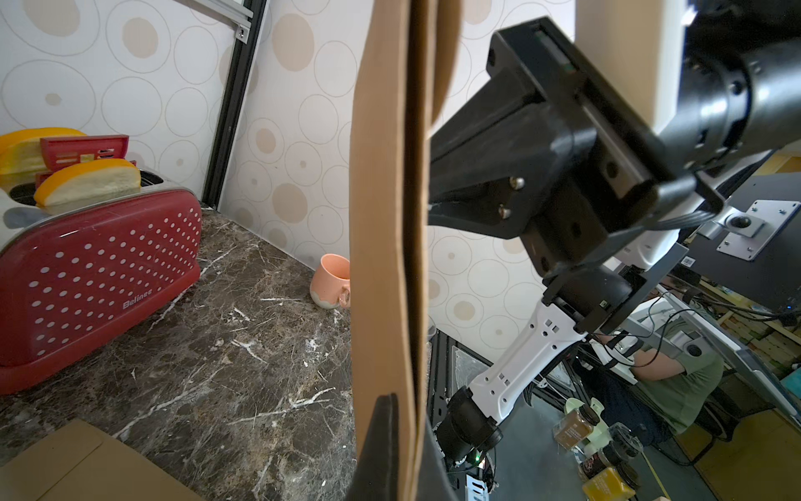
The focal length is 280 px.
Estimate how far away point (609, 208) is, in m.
0.108
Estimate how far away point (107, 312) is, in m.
0.366
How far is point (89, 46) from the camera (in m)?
0.421
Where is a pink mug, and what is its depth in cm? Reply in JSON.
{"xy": [329, 287], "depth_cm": 62.0}
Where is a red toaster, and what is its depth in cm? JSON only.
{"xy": [98, 259], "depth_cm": 32.2}
